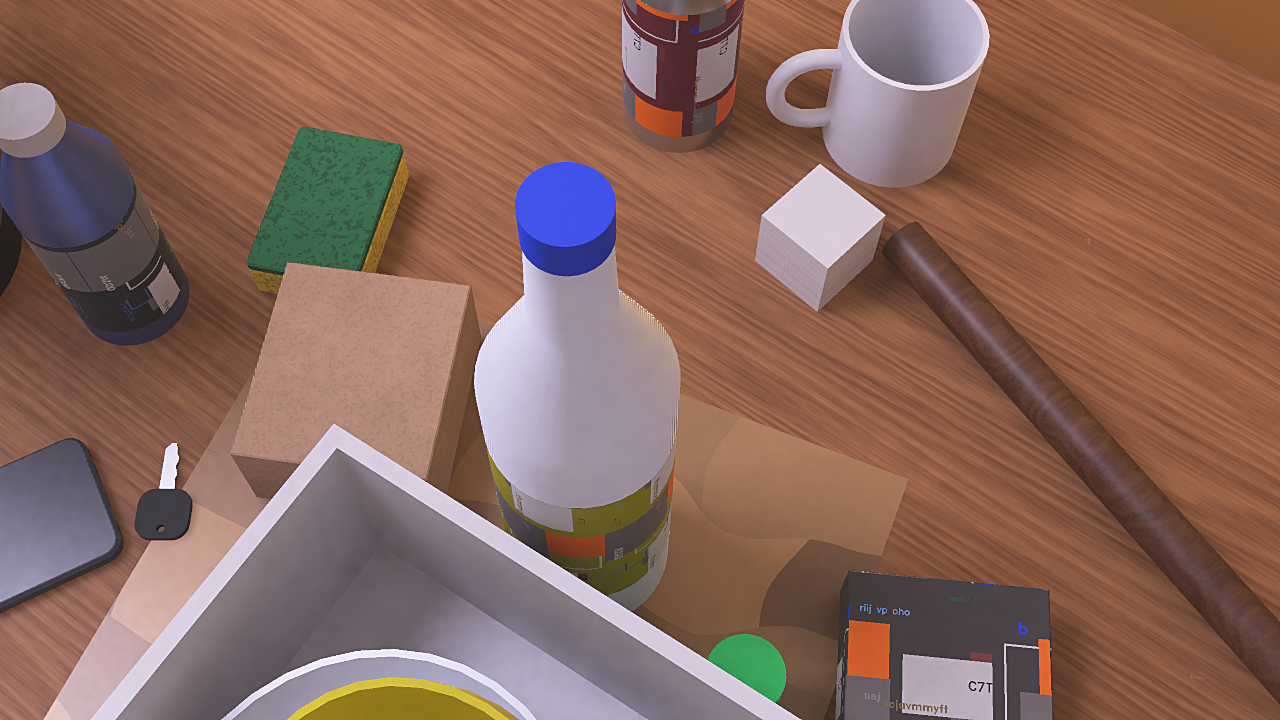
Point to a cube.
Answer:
(818, 237)

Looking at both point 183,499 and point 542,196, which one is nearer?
point 542,196

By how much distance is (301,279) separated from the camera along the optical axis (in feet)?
2.289

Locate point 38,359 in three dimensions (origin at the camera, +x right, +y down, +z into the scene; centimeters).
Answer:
(-30.9, 0.0, 73.8)

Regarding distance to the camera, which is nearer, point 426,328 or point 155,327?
point 426,328

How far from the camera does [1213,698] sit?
663 millimetres

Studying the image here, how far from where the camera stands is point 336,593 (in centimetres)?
67.1

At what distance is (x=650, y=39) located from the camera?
0.721m

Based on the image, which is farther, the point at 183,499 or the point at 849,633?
the point at 183,499

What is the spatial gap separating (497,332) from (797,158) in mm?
334

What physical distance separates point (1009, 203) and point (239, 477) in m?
0.432

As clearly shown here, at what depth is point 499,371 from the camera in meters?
0.504

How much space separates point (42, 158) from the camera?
0.622m

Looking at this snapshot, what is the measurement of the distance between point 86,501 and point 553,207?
379 mm

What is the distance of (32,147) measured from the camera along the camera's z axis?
2.005 ft

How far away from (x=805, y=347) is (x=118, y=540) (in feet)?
1.157

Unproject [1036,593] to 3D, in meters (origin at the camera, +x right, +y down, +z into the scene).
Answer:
(0.180, 0.106, 0.652)

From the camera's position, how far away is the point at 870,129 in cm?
75.2
